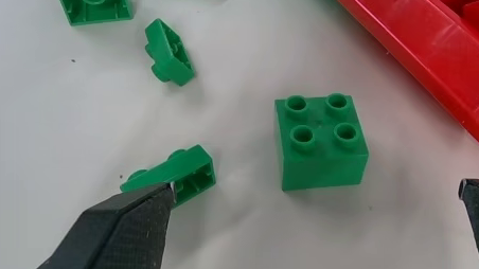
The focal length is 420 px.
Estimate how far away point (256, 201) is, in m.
0.160
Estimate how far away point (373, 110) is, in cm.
18.8
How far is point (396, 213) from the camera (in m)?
0.157
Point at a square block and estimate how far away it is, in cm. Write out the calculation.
Location: (322, 139)
Edge pixels: (318, 97), (326, 187)
Apparent size = sqrt((326 - 318)^2 + (187 - 97)^2) = 90 px
Actual size ≈ 3.5 cm
Depth = focal length * actual size / apparent size = 420 * 3.5 / 90 = 16.3 cm
